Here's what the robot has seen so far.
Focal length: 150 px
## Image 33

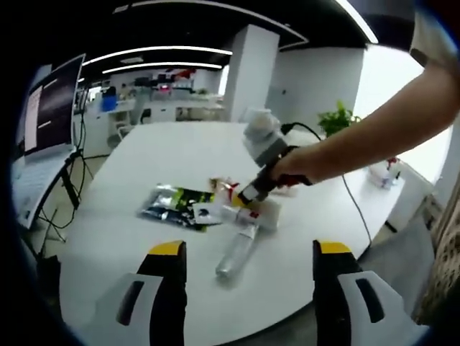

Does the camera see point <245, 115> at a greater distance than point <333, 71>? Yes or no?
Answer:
no
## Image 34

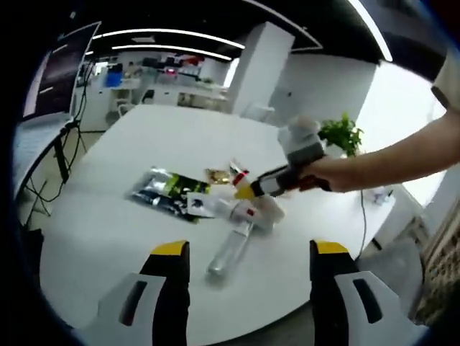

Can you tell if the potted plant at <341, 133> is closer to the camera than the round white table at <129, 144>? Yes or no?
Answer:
no
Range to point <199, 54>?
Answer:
387.9 cm
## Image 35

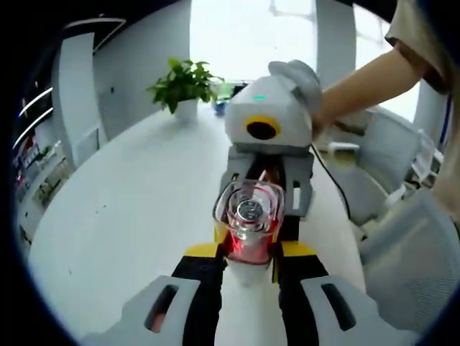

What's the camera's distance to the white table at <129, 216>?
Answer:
26.4 cm
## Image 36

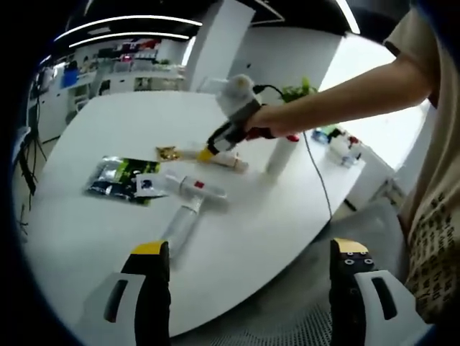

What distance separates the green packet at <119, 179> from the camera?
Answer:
22.2 cm
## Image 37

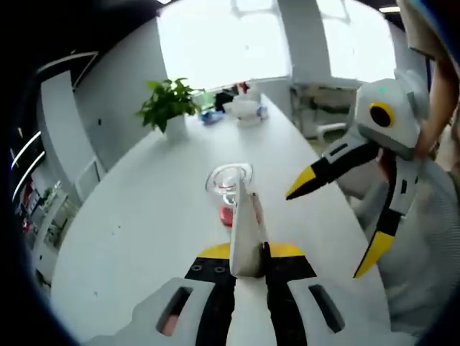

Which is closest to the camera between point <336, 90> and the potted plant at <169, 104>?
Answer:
the potted plant at <169, 104>
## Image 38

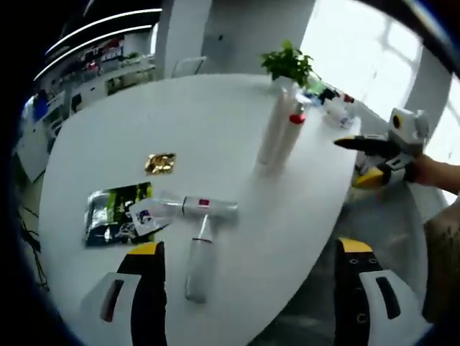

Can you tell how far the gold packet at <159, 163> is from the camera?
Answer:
28.5 cm
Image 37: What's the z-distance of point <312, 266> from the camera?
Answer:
18.7 cm
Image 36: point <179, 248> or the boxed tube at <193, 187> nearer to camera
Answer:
point <179, 248>
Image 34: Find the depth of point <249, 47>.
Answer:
209.7 cm
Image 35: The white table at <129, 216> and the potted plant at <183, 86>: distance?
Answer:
60.5 cm
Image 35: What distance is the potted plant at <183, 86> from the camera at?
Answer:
58.3 cm
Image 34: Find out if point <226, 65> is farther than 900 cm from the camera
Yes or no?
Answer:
no
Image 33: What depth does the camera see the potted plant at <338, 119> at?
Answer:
88.4 cm
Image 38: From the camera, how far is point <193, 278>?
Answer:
14.3 cm
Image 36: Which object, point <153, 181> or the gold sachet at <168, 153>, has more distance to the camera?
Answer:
the gold sachet at <168, 153>
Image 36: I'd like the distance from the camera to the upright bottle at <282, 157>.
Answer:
35.6 cm
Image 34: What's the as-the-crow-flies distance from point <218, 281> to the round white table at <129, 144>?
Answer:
45.9 cm
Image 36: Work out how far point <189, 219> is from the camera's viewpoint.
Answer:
20.3 cm
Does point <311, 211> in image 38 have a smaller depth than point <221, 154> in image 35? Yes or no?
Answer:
yes
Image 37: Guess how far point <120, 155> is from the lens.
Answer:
222.3 cm
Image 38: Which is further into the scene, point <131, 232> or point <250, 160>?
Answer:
point <250, 160>
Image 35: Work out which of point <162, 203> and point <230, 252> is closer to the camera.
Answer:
point <230, 252>
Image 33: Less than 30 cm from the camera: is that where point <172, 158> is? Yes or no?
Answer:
no
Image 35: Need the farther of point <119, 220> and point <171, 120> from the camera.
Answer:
point <171, 120>
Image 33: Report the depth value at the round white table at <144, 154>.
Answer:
48.8 cm
